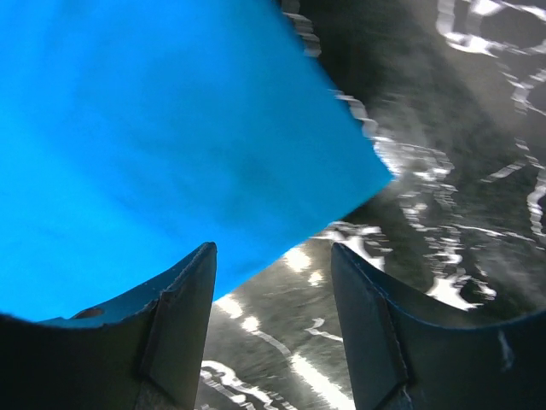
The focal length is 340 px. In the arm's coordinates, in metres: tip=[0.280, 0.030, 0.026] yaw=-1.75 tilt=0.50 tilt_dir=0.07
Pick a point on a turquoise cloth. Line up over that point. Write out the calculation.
Turquoise cloth: pixel (167, 127)
Spot straight below the gripper: (277, 235)
Gap right in the image ~ -0.048 m
Gap up in the image ~ 0.051 m
Image right, in the arm's axes = (cos(yaw), sin(yaw)) = (cos(-1.75), sin(-1.75)) = (-0.178, -0.984)
Image up, in the arm's axes = (-sin(yaw), cos(yaw)) = (0.984, -0.178)
Move = gap right * image right + gap up * image up = -0.048 * (-0.178, -0.984) + 0.051 * (0.984, -0.178) = (0.059, 0.038) m
New position = tip + move = (0.280, 0.030) + (0.059, 0.038) = (0.339, 0.068) m
Length of the move = sqrt(0.059**2 + 0.038**2) = 0.070 m
Lined up to begin with (within 0.02 m)? 0.070 >= 0.02, so no
